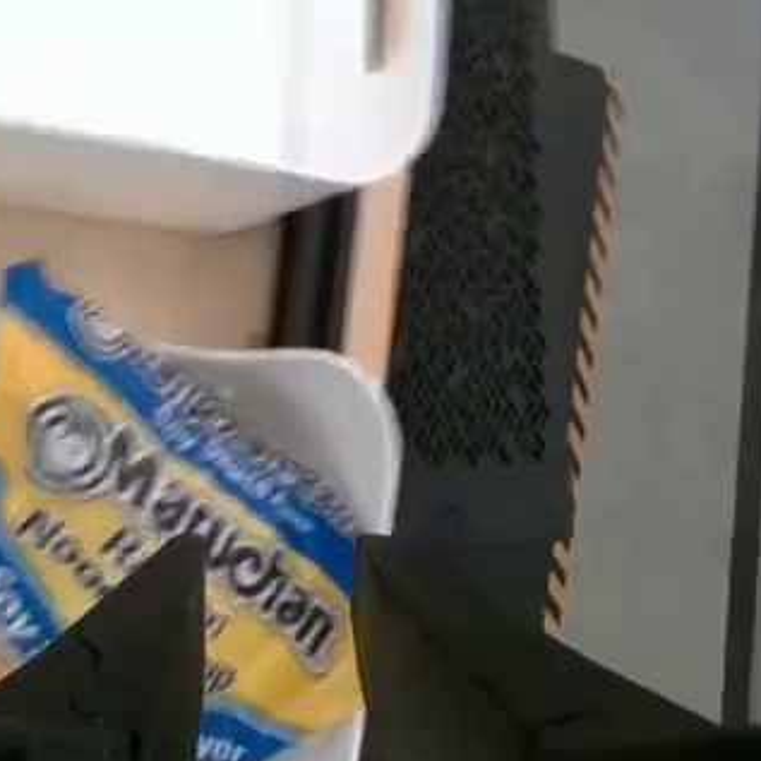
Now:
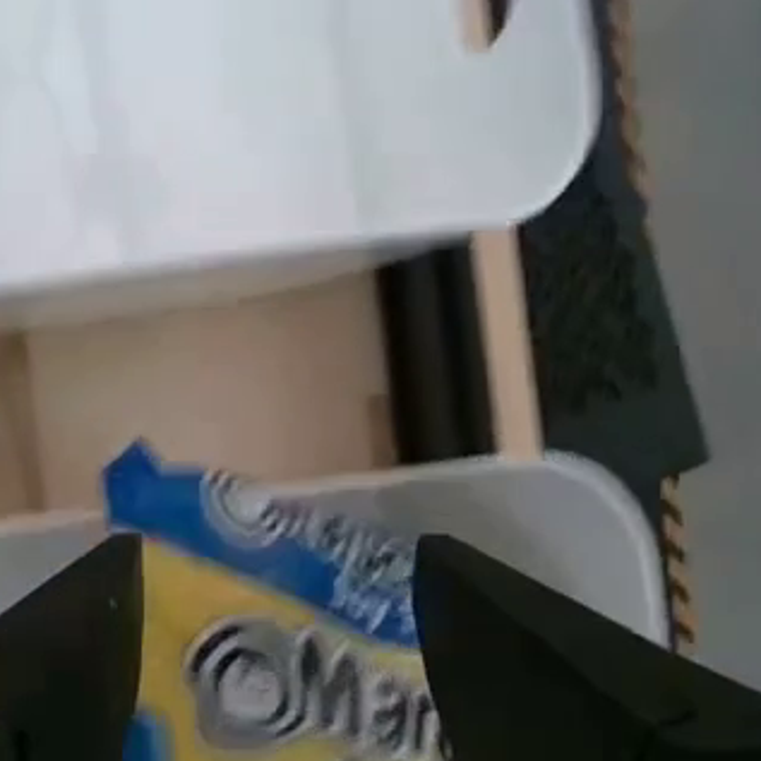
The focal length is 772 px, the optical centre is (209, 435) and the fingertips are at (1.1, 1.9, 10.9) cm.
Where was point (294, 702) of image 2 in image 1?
[99, 466]
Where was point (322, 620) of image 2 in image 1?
[139, 424]
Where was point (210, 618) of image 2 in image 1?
[53, 385]
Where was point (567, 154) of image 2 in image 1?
[407, 141]
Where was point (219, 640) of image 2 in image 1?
[55, 403]
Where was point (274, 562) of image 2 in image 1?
[114, 374]
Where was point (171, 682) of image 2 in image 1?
[13, 431]
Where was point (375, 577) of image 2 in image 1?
[193, 421]
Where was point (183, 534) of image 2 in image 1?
[51, 328]
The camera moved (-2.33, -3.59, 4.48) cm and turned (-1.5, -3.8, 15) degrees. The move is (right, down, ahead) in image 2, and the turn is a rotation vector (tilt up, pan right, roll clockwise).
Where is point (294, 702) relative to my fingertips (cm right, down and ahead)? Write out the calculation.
Same point in image 1: (99, 466)
Lens distortion: small
Corrected for the turn = (99, 466) rotated by (1.5, 3.8, -15) degrees = (159, 466)
Parallax in y = 466 - 702 = -236 px
Pixels from centre = 466 - 435 = 31 px
Depth = (focal length * move down - pixels from centre * move ahead) / parallax = (772 * (-3.59) - 31 * 4.48) / (-236) = (-2771.48 - 138.88) / (-236) = -2910.36 / (-236) = 12.3 cm
Right of the camera = (x - centre x) * depth / focal length = (294 - 209) * 12.3 / 772 = 1.4 cm
Down from the camera = (y - centre y) * depth / focal length = (702 - 435) * 12.3 / 772 = 4.3 cm
From the fingertips = (right, down, depth) - fingertips = (1.4, 4.3, 12.3) - (1.1, 1.9, 10.9) = (0.3, 2.4, 1.4) cm
Between the fingers? no
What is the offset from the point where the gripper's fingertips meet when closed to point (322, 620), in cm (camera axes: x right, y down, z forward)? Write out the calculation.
Same point in image 1: (139, 424)
Lens distortion: small
Corrected for the turn = (139, 424) rotated by (1.5, 3.8, -15) degrees = (187, 416)
Parallax in y = 416 - 620 = -204 px
Pixels from centre = 416 - 435 = -19 px
Depth = (focal length * move down - pixels from centre * move ahead) / parallax = (772 * (-3.59) - (-19) * 4.48) / (-204) = (-2771.48 - (-85.12)) / (-204) = -2686.36 / (-204) = 13.2 cm
Right of the camera = (x - centre x) * depth / focal length = (322 - 209) * 13.2 / 772 = 1.9 cm
Down from the camera = (y - centre y) * depth / focal length = (620 - 435) * 13.2 / 772 = 3.2 cm
From the fingertips = (right, down, depth) - fingertips = (1.9, 3.2, 13.2) - (1.1, 1.9, 10.9) = (0.8, 1.3, 2.3) cm
Between the fingers? no
